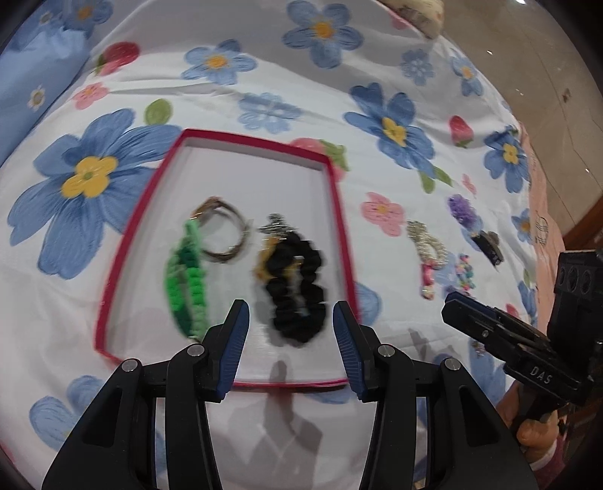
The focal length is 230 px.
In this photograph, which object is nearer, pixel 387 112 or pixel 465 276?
pixel 465 276

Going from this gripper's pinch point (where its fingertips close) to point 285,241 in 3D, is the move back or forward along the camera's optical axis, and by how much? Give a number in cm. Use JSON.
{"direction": "forward", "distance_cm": 6.0}

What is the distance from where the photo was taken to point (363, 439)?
0.140 meters

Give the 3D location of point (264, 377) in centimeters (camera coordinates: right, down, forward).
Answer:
(-2.1, 10.3, 16.4)

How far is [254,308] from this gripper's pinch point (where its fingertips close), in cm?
7.5

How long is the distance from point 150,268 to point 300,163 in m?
0.241

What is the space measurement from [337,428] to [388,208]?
296mm

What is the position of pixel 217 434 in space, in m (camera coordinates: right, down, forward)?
(-0.051, 0.130, 0.117)

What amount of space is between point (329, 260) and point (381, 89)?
47.2 centimetres

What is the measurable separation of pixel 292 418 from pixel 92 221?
26.9cm

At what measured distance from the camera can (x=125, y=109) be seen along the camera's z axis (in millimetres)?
260

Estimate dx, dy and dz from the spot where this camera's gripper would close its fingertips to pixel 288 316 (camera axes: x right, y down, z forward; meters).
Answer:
(-0.002, 0.018, 0.047)

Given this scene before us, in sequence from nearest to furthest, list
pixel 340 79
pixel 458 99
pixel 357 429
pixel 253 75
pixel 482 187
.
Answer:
pixel 357 429
pixel 253 75
pixel 340 79
pixel 458 99
pixel 482 187

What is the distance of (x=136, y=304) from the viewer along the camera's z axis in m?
0.162

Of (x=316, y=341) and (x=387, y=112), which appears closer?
(x=316, y=341)

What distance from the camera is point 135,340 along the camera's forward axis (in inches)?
5.75

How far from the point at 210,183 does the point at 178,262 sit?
0.120 metres

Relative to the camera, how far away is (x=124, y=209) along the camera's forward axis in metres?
0.200

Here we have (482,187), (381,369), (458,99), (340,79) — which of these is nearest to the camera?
(381,369)

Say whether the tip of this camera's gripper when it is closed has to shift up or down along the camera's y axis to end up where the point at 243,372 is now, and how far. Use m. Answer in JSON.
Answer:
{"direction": "down", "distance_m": 0.064}

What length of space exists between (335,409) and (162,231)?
0.225 m

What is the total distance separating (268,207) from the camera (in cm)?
26.4

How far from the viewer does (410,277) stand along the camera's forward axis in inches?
10.60

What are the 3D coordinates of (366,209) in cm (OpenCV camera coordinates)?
(10.6, -5.4, 31.1)

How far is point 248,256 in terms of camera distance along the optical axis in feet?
0.730

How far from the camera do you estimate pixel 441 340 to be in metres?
0.218
